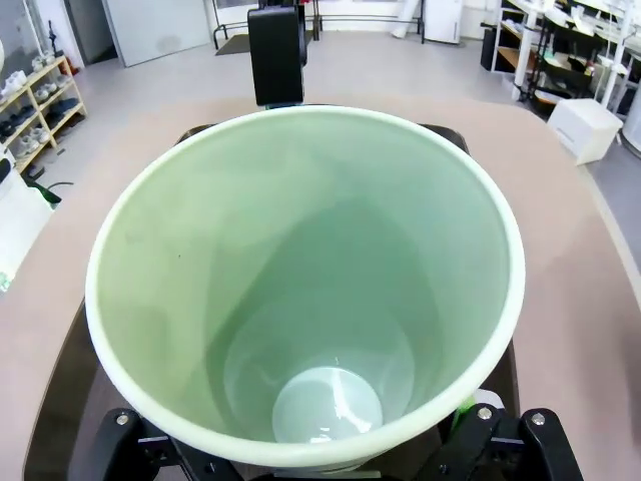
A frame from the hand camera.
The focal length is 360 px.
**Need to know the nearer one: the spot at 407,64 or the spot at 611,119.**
The spot at 611,119.

